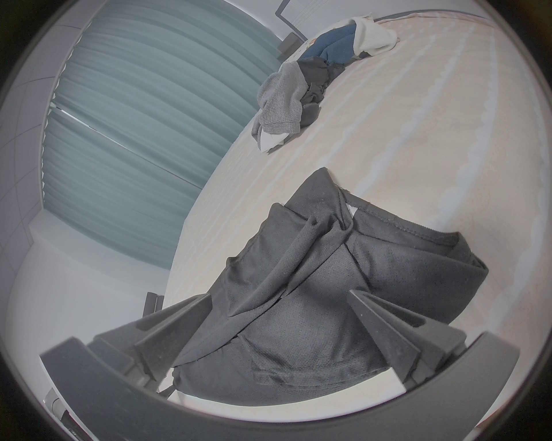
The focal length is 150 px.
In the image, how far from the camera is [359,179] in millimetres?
143

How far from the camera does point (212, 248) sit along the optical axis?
39.4 centimetres

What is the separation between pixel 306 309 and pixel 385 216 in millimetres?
105

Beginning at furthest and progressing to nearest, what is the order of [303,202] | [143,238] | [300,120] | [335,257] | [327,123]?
[143,238] → [300,120] → [327,123] → [303,202] → [335,257]

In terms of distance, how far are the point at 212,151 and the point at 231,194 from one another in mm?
1118

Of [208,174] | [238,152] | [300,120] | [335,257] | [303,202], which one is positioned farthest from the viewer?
[208,174]

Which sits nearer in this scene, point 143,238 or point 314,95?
point 314,95

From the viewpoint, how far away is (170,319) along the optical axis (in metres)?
0.053

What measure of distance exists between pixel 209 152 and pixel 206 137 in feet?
0.502

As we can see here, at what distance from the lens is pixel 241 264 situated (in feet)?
0.696

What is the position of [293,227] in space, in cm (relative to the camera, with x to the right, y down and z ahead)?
(2.1, 0.8, 16.6)

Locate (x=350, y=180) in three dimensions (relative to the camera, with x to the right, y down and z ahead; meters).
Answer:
(0.083, -0.045, 0.151)

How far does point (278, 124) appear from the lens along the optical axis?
26.6cm

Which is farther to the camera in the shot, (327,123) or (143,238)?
(143,238)

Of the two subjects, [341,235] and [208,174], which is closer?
[341,235]

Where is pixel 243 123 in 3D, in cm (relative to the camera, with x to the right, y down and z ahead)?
(-29.7, -90.1, 121.7)

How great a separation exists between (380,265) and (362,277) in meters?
0.016

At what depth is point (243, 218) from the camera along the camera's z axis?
0.309m

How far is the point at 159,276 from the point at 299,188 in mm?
2631

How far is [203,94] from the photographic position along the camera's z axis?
3.140 feet

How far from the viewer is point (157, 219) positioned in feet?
5.000

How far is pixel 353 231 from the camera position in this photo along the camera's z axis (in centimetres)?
11.9

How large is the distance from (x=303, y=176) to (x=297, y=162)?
0.044 metres
